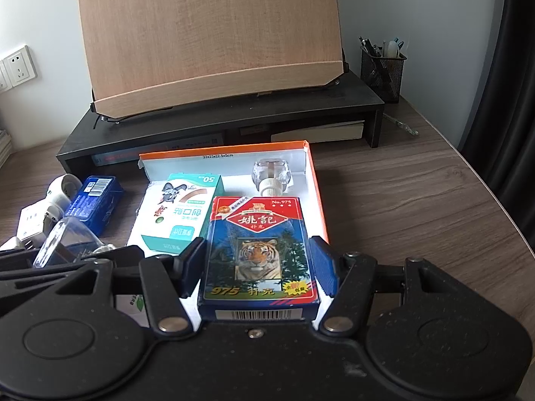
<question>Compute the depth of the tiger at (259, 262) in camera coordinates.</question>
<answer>12.9 centimetres.</answer>
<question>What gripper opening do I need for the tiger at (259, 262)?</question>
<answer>2.0 centimetres.</answer>
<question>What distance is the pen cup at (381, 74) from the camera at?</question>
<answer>47.9 centimetres.</answer>
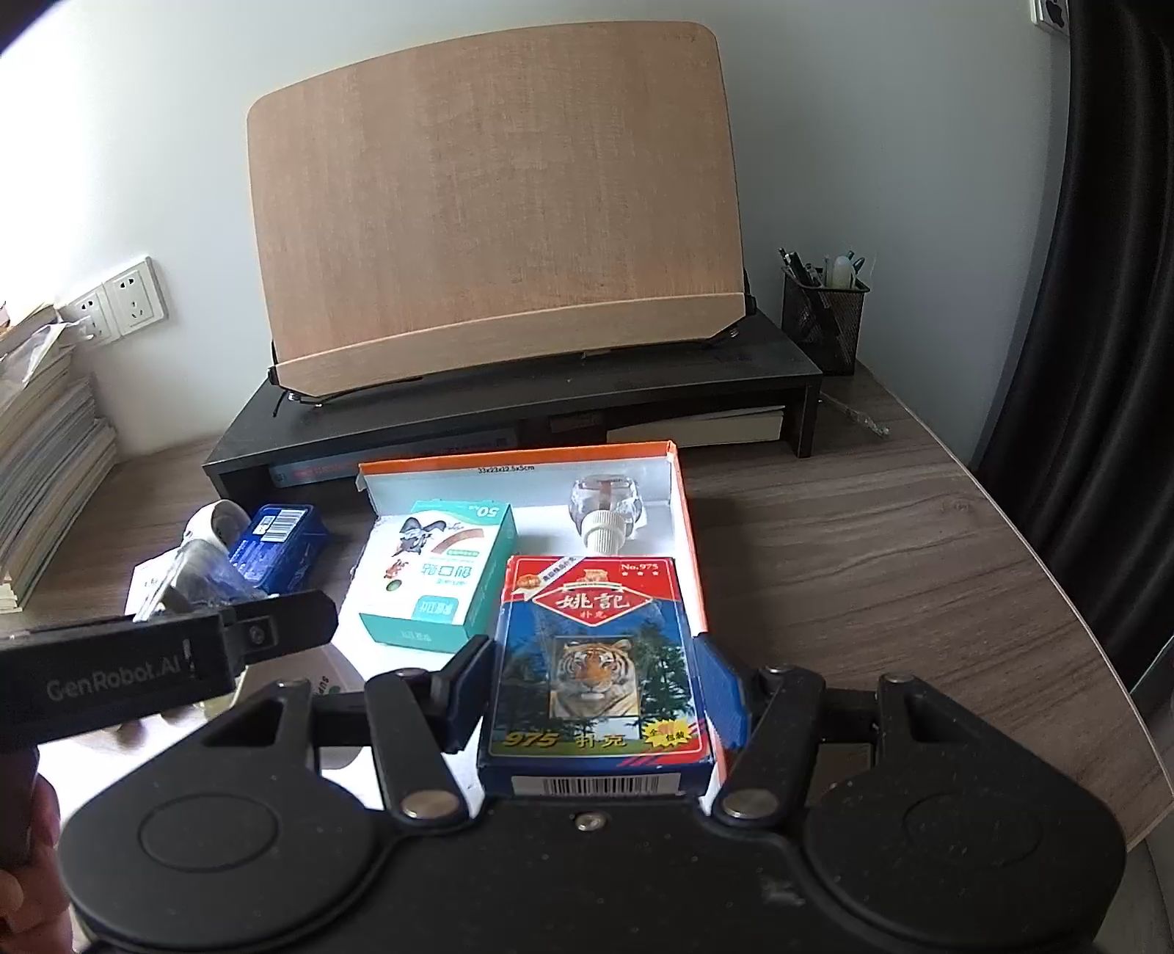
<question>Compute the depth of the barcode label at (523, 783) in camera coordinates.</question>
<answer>10.8 centimetres.</answer>
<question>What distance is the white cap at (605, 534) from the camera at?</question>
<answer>33.7 centimetres.</answer>
